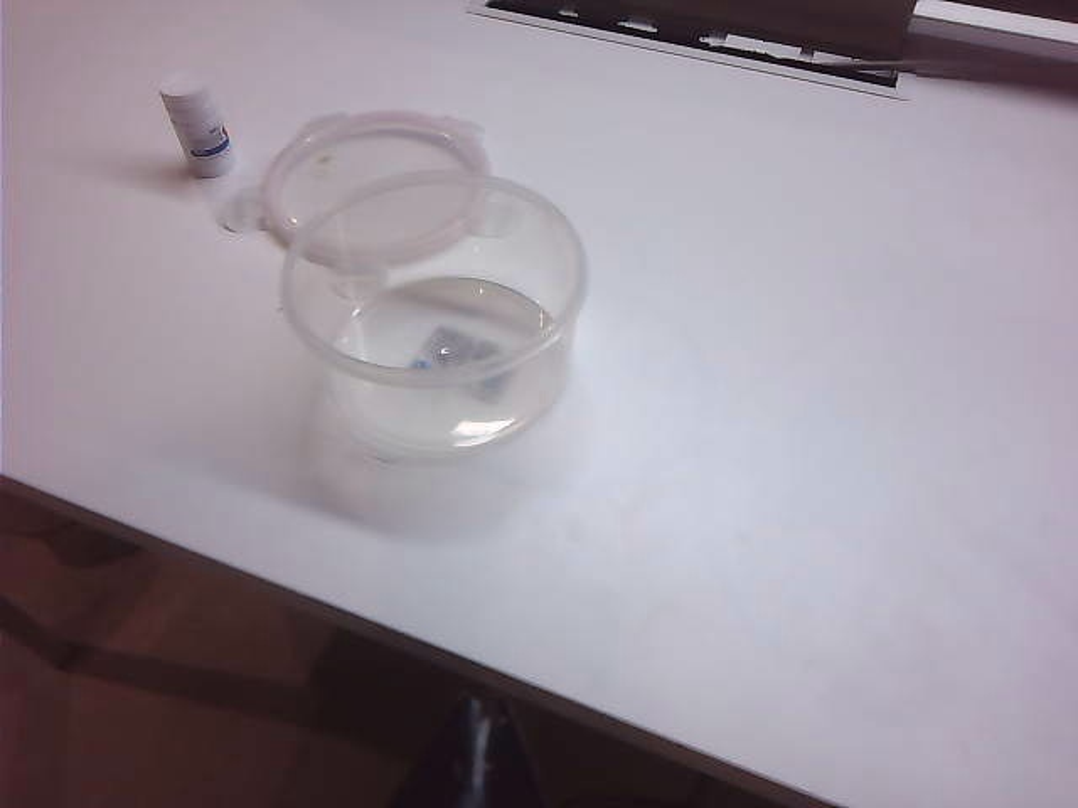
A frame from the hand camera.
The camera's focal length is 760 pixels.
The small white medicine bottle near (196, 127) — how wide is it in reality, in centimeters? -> 3.3
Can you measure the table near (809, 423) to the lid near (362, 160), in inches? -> 14.6
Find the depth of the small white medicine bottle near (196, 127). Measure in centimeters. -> 52.5
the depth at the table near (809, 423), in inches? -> 16.7
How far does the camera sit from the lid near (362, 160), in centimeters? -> 57.2
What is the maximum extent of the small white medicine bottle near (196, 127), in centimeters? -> 6.6
